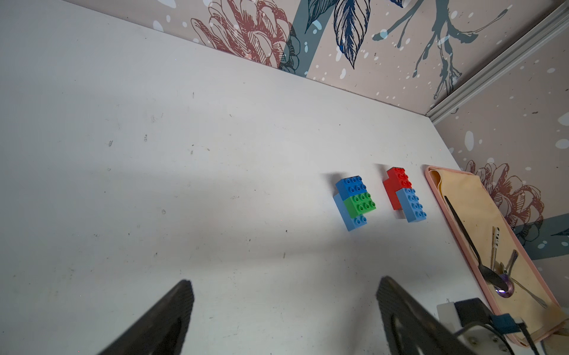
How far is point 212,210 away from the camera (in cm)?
27.6

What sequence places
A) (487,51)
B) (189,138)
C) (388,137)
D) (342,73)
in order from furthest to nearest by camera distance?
(487,51) → (342,73) → (388,137) → (189,138)

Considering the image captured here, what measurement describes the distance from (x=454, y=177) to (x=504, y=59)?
38.9 cm

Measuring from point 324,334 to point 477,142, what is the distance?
799 mm

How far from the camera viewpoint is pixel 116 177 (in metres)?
0.248

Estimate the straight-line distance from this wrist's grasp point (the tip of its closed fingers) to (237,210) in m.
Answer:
0.206

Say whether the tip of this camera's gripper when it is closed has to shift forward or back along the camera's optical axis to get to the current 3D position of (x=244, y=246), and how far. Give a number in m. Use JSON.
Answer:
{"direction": "forward", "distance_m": 0.175}

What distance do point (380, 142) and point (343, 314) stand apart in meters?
0.411

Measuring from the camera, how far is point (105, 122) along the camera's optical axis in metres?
0.274

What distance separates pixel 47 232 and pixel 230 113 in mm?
273

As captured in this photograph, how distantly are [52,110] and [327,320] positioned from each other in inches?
17.35

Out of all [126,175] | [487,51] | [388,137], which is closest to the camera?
[126,175]

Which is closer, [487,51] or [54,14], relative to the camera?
[54,14]

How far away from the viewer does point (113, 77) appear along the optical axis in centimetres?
31.1

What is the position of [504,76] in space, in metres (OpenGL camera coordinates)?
(0.698, 0.287, -0.628)

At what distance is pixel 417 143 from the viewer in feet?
2.044

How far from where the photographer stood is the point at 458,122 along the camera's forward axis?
73.4 cm

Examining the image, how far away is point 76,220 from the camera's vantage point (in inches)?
8.40

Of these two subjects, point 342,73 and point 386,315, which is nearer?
point 386,315

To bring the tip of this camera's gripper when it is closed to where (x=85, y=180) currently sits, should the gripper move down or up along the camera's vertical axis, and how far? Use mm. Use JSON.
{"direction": "up", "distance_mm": 42}

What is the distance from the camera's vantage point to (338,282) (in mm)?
300

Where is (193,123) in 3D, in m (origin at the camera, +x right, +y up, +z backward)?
(-0.148, 0.078, -0.331)

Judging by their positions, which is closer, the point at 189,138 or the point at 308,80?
the point at 189,138

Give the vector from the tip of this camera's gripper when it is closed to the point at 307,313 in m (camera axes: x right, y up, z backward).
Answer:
(0.031, -0.122, -0.167)

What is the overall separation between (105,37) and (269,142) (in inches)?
12.81

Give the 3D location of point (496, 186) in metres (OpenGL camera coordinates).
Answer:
(0.673, -0.039, -0.630)

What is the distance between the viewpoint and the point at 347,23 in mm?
503
